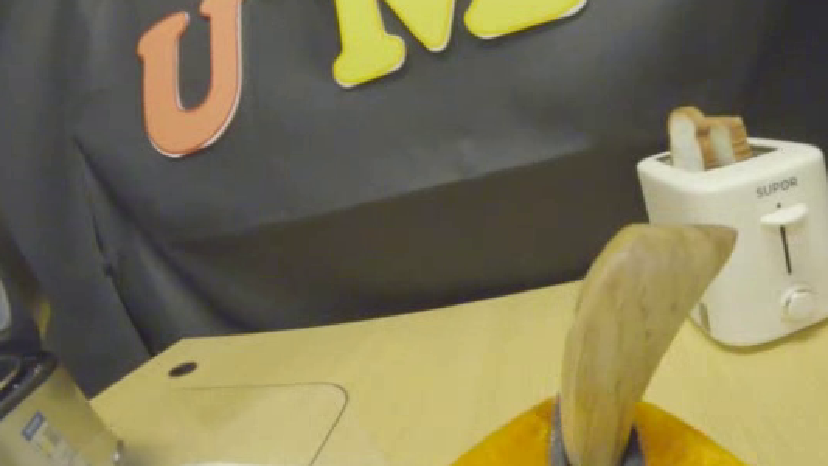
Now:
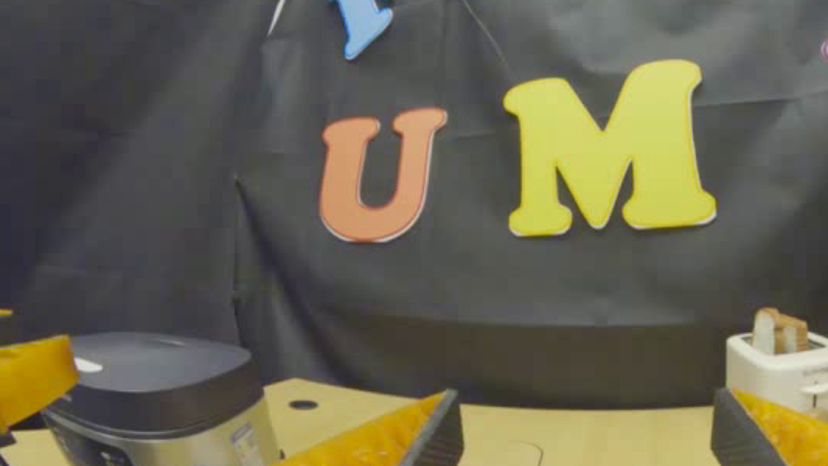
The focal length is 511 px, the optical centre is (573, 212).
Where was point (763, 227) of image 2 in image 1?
[653, 5]
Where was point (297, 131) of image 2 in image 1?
[116, 59]
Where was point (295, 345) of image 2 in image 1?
[178, 299]
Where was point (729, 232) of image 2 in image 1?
[609, 18]
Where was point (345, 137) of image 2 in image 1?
[157, 43]
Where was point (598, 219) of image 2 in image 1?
[437, 39]
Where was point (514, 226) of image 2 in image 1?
[341, 76]
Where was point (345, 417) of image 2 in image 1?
[223, 366]
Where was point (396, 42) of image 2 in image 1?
out of view
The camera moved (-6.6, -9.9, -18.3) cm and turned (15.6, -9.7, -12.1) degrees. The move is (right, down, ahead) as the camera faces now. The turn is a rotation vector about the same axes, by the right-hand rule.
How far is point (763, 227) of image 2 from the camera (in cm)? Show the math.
Same point in image 1: (653, 5)
Lens distortion: too large to triangulate
Depth ≈ 71.1 cm
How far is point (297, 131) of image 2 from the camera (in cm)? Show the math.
Same point in image 1: (116, 59)
Lens distortion: too large to triangulate
Depth ≈ 107.0 cm
